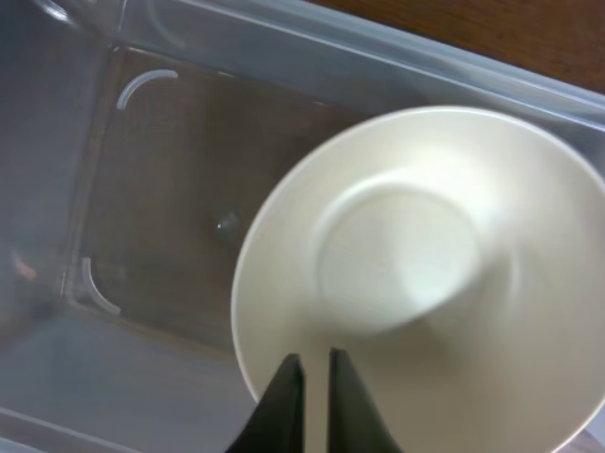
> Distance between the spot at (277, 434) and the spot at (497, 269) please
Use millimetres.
Looks like 188 millimeters.
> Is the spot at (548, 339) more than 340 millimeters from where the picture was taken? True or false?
false
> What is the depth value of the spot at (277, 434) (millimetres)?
The spot at (277, 434) sits about 60 millimeters away.
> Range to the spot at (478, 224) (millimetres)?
About 212 millimeters.
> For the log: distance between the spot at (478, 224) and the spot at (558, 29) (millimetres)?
It's about 117 millimeters.
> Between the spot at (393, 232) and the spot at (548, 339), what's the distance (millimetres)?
Somewhere around 90 millimeters.
